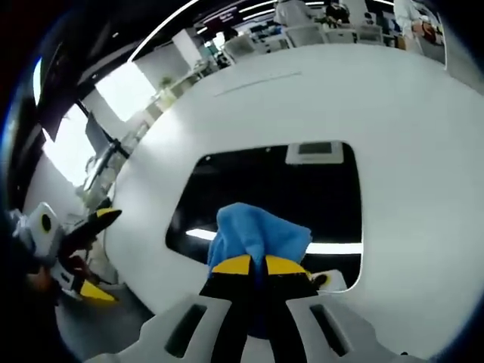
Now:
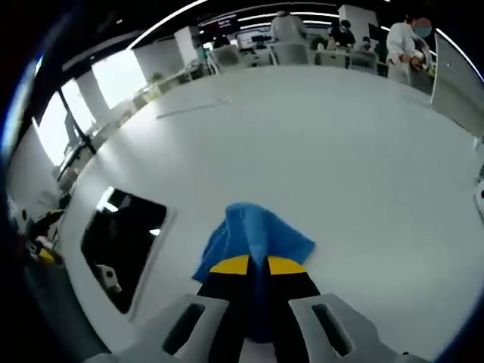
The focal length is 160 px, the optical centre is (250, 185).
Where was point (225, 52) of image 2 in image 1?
[239, 42]
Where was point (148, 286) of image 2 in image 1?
[373, 227]
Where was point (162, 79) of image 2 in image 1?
[172, 82]
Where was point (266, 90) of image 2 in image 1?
[328, 63]
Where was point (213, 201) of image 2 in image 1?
[379, 134]
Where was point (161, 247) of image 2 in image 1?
[364, 179]
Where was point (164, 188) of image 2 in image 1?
[316, 133]
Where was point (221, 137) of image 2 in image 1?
[335, 93]
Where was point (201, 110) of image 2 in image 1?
[278, 80]
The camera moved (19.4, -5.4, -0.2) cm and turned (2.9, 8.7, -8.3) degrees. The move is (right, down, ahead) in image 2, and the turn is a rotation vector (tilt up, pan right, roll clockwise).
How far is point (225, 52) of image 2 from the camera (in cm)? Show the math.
In image 1: (239, 42)
Lens distortion: too large to triangulate
Estimated depth: about 145.0 cm
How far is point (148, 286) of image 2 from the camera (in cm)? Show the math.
In image 1: (373, 227)
Lens distortion: too large to triangulate
Estimated depth: about 12.0 cm
